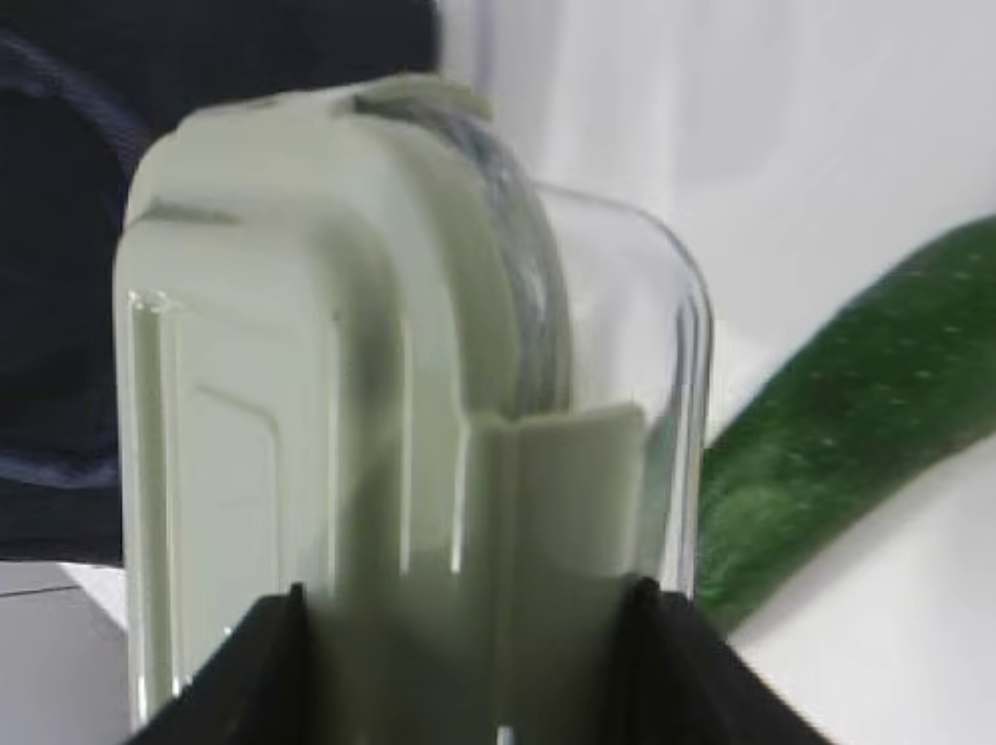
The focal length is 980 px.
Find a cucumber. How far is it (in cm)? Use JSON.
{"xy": [980, 321], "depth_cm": 20.9}
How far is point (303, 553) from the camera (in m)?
0.113
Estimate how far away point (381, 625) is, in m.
0.105
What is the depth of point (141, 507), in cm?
15.0
